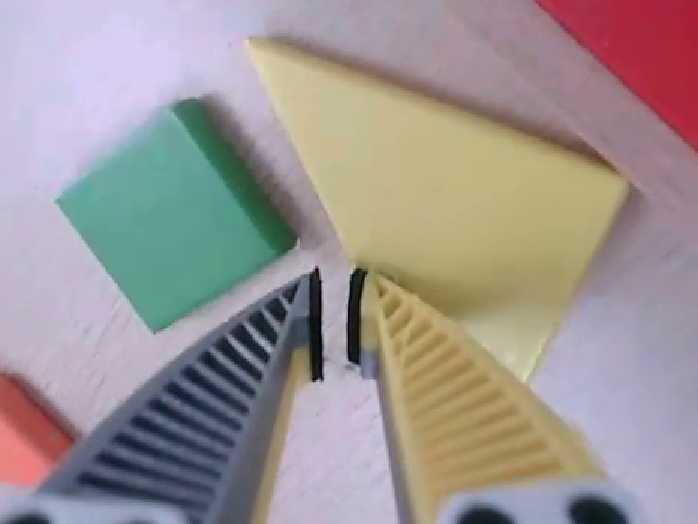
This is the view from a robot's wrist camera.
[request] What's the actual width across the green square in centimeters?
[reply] 4 cm.
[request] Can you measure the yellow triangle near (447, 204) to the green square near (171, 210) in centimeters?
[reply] 5 cm.
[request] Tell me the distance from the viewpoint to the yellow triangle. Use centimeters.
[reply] 12 cm.
